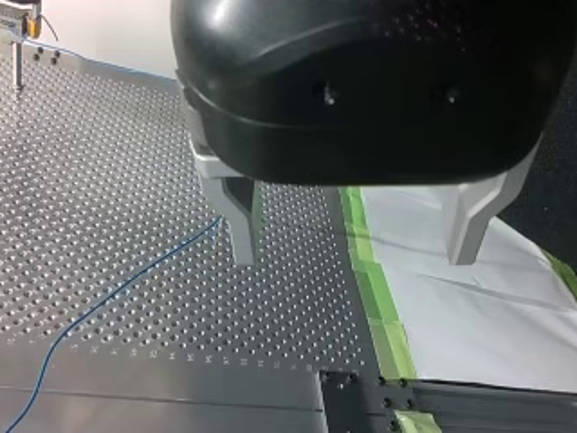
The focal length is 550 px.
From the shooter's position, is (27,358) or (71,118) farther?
(71,118)

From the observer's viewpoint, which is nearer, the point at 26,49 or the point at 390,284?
the point at 390,284

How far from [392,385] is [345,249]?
0.798 feet

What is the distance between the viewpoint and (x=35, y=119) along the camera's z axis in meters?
0.865

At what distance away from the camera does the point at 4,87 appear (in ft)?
2.988

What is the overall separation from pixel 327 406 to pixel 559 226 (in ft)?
2.129

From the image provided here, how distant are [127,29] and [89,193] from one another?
24.12 inches

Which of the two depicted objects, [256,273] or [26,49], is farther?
[26,49]

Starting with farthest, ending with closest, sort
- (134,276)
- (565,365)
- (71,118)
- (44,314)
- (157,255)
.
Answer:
(71,118) > (565,365) > (157,255) > (134,276) > (44,314)

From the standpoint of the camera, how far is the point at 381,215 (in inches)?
37.72

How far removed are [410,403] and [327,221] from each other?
335mm

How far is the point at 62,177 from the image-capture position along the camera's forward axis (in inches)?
30.73

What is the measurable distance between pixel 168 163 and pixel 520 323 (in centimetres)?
60.7

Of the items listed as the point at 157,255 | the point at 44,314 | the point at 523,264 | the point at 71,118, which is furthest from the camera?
the point at 523,264

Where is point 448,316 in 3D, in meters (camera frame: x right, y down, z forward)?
(0.236, 0.148, 0.797)

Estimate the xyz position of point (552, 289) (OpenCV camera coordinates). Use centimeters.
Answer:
(46.3, 12.8, 94.2)

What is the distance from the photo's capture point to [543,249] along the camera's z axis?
40.93 inches

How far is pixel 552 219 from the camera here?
101.9cm

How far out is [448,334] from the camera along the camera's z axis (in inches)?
30.11

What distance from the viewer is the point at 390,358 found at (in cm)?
69.4

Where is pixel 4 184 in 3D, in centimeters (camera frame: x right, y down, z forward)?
(-37.1, -4.1, 73.7)

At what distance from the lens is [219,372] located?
0.604 meters

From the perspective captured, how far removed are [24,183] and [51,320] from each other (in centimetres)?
23.9
